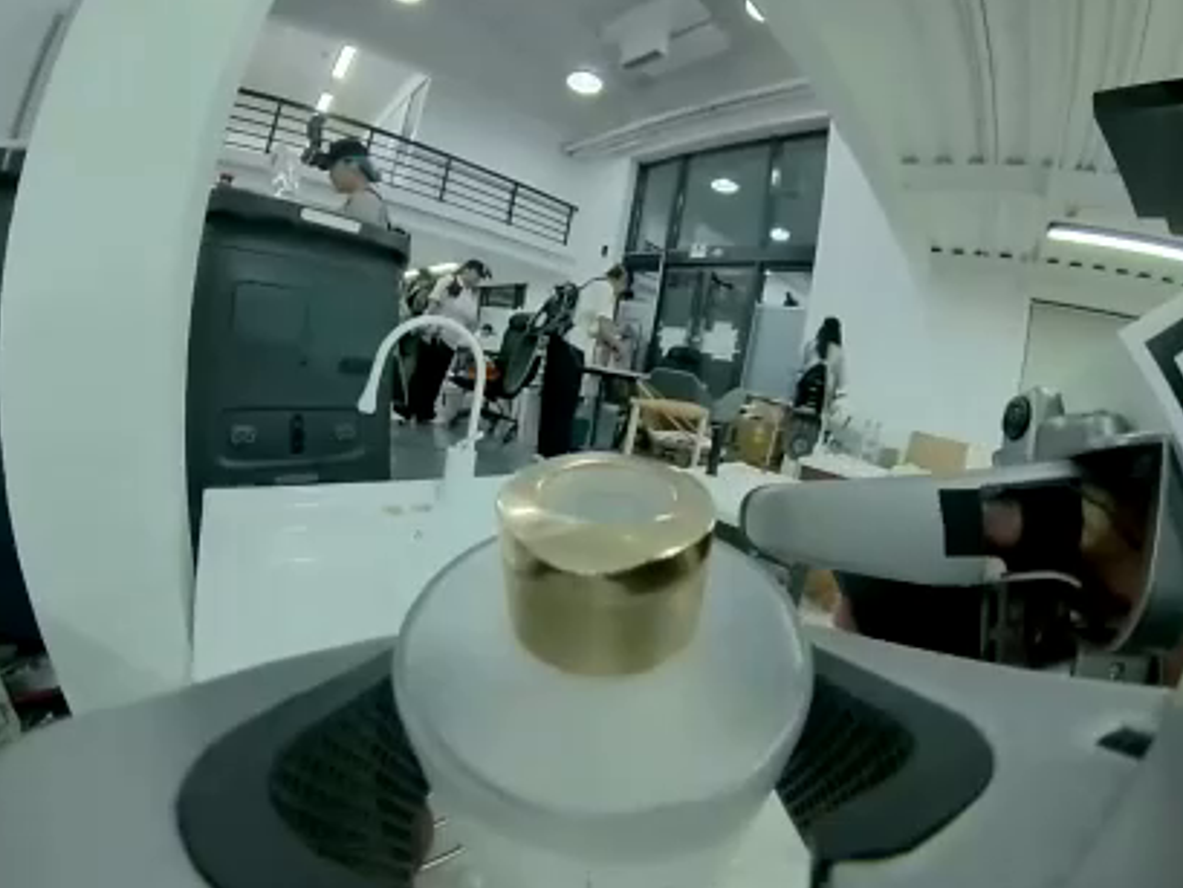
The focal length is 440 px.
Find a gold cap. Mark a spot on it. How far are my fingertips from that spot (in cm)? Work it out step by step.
Where the fingertips would meet: at (635, 622), depth ≈ 11.0 cm
Gold cap: at (603, 536), depth ≈ 7.0 cm
Ahead = object depth - fingertip depth = 7.0 - 11.0 = -4.0 cm
Right of the fingertips ≈ -0.8 cm
Down from the fingertips ≈ -3.5 cm
Straight-line distance = sqrt(ahead^2 + right^2 + down^2) = sqrt((-4.0)^2 + (-0.8)^2 + (-3.5)^2) = 5.4 cm
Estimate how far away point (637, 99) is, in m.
5.945
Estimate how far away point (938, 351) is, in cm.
391.5
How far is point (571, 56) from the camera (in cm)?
501.7
